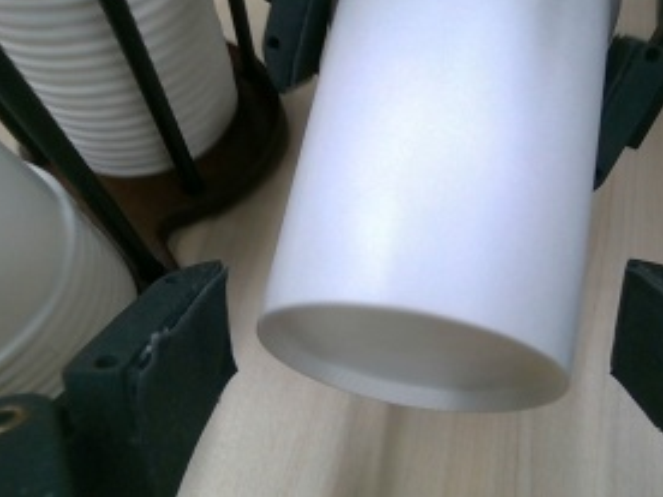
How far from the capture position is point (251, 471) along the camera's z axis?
162 millimetres

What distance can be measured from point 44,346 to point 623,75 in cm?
15.2

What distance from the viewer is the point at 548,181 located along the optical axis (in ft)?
0.263

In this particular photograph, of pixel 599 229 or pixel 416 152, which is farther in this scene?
pixel 599 229

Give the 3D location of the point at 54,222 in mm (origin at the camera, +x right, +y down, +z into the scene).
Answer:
(-71, -7, 139)

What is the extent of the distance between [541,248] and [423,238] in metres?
0.019

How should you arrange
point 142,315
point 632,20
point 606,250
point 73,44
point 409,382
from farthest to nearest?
point 632,20, point 606,250, point 73,44, point 409,382, point 142,315

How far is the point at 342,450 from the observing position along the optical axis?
6.41 inches

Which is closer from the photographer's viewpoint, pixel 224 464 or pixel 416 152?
pixel 416 152

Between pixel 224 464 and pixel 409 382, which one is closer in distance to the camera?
pixel 409 382

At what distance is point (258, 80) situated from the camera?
0.234 m

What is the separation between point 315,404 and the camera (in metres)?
0.171

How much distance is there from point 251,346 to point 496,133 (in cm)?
12.8

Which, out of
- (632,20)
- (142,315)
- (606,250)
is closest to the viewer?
(142,315)

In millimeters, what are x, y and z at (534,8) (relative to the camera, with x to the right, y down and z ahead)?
(35, -41, 87)

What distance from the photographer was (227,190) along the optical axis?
0.207m

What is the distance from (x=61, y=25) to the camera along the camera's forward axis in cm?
15.2

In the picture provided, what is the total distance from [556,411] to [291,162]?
14.1cm

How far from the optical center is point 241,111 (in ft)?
0.737

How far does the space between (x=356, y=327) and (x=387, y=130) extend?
0.103ft

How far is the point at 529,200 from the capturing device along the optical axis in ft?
0.254

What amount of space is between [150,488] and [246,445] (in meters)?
0.103

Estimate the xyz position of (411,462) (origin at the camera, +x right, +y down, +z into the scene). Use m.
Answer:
(0.025, 0.067, 0.159)
